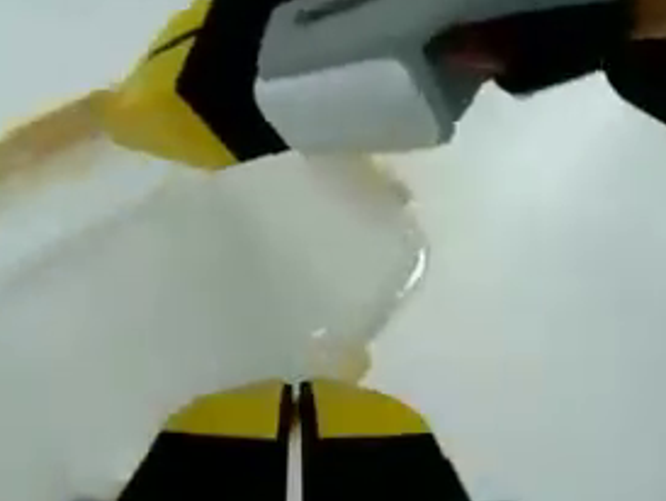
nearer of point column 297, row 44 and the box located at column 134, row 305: Point column 297, row 44.
